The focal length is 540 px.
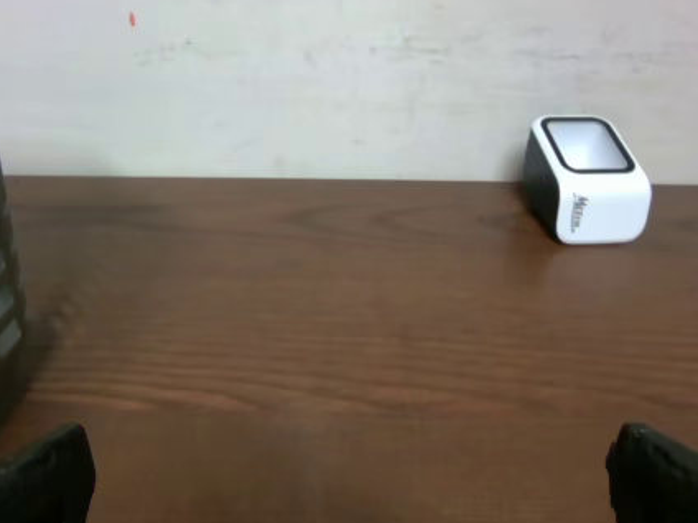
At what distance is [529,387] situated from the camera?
339mm

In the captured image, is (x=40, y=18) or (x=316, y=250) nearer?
(x=316, y=250)

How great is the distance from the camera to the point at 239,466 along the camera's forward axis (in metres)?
0.282

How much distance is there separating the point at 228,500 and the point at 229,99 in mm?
425

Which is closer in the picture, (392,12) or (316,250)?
(316,250)

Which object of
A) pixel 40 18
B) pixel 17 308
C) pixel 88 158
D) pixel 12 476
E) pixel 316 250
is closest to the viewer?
pixel 12 476

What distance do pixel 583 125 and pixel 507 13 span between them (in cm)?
13.5

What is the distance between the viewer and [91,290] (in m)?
0.416

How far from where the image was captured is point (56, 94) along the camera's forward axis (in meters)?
0.560

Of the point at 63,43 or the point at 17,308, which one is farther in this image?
the point at 63,43

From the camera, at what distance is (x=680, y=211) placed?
0.566 meters

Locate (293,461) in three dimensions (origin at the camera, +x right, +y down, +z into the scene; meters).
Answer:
(-0.030, 0.108, 0.286)

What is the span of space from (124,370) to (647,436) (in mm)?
323

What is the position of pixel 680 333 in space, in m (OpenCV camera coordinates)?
(0.243, 0.052, 0.389)

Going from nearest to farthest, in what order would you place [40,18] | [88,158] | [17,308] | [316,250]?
1. [17,308]
2. [316,250]
3. [40,18]
4. [88,158]

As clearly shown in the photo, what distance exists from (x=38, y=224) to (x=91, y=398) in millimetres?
261

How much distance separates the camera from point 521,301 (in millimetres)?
419

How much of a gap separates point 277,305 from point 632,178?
33.6 centimetres

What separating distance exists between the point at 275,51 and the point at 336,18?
69mm

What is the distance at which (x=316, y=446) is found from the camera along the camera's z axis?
0.968 feet

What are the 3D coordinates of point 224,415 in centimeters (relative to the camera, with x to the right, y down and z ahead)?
(-7.3, 9.0, 31.2)

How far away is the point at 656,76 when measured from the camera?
56.9 centimetres

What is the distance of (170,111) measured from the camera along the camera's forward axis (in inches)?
22.51
